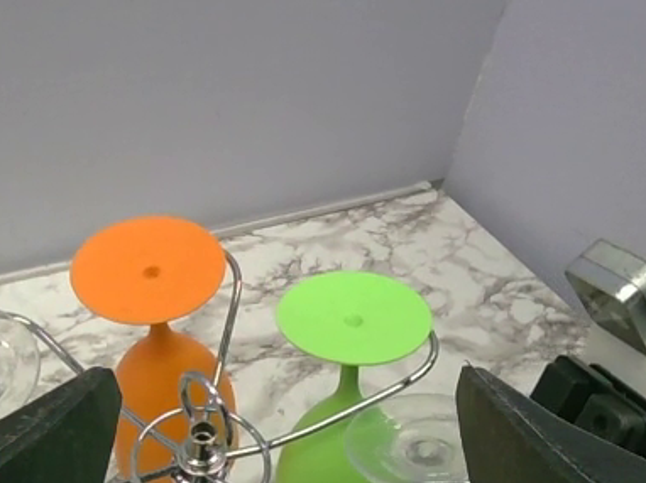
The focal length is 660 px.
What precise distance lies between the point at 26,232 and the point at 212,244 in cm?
49.7

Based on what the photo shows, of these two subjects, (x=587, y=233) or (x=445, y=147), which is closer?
(x=587, y=233)

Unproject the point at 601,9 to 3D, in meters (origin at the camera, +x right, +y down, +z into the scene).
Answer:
(0.340, -0.282, 0.832)

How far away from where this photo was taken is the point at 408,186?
1.080 m

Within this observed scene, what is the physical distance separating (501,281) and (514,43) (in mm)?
335

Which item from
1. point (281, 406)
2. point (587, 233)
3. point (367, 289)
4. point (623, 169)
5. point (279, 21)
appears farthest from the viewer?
point (587, 233)

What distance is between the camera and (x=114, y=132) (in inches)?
28.93

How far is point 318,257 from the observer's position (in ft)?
2.936

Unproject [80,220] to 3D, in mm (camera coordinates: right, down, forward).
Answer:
(-286, -24, 782)

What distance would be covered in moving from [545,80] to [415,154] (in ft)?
0.715

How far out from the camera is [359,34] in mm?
838

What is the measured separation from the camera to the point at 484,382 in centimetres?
13.0

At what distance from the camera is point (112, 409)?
143 millimetres

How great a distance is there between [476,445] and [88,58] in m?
0.636

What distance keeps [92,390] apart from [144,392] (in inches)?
9.64

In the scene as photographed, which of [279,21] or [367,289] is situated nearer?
[367,289]

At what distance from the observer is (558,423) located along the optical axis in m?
0.108

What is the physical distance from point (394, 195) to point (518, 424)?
95.6cm

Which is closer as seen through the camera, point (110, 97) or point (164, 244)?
point (164, 244)

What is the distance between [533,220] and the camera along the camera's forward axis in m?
0.987

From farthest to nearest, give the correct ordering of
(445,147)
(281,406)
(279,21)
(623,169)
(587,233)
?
(445,147) > (587,233) > (623,169) > (279,21) > (281,406)

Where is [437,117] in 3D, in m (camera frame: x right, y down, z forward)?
(0.172, -0.185, 1.019)

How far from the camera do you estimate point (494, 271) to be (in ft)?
3.092
